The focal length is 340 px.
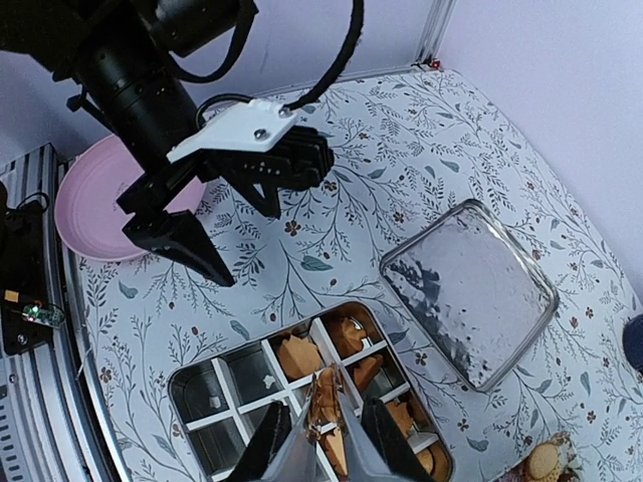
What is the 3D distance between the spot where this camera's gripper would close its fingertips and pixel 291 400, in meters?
0.17

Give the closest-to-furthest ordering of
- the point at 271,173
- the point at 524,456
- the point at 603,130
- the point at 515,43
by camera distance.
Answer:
the point at 271,173, the point at 524,456, the point at 603,130, the point at 515,43

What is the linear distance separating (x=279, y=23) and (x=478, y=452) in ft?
2.02

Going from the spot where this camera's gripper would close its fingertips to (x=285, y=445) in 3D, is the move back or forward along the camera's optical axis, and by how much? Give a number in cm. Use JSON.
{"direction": "back", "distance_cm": 2.1}

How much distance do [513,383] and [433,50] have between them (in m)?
0.64

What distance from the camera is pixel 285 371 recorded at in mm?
271

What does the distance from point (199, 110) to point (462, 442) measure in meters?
0.37

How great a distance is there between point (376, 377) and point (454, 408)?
3.77 inches

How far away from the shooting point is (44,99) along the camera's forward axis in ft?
1.15

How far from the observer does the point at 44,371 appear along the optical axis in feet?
0.84

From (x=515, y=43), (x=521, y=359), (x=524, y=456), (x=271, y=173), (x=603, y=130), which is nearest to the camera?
(x=271, y=173)

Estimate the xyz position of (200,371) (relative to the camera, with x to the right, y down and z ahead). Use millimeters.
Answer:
(-103, 111, 260)

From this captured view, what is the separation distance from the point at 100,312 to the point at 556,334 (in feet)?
1.71

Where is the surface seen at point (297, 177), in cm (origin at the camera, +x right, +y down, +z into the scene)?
(-1.3, -3.2, 17.5)

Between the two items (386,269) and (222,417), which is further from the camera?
(386,269)

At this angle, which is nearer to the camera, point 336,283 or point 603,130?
point 336,283

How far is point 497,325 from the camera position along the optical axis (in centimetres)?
33.8

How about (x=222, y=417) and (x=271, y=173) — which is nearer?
(x=271, y=173)

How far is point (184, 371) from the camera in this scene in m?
0.24

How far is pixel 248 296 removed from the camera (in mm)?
331

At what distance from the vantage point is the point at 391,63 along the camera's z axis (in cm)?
63.9

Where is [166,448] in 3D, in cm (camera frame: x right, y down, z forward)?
(-14.1, 18.8, 24.6)

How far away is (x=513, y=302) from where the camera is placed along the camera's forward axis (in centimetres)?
35.5

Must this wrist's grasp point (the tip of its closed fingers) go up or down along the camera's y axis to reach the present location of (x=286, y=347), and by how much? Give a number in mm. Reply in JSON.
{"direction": "down", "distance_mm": 42}

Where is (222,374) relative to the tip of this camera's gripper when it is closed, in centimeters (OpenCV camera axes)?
(-7.8, 5.1, 14.7)

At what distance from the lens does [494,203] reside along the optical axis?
1.419 feet

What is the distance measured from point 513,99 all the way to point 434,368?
1.615ft
